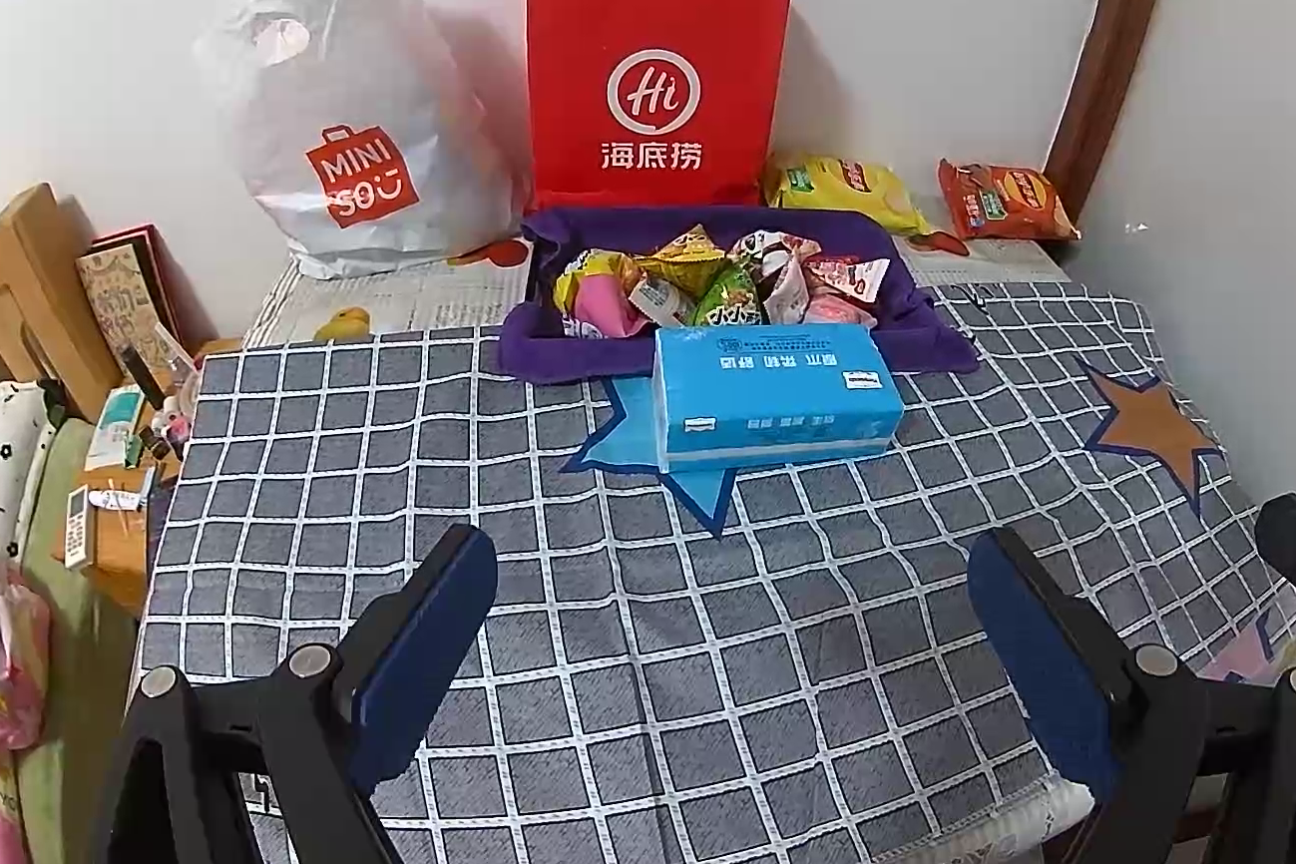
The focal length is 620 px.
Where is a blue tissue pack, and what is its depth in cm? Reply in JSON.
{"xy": [772, 396], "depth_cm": 38.1}
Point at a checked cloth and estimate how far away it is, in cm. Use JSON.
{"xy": [643, 616], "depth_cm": 31.5}
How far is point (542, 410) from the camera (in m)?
0.423
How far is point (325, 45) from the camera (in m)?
0.344
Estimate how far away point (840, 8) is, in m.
0.583
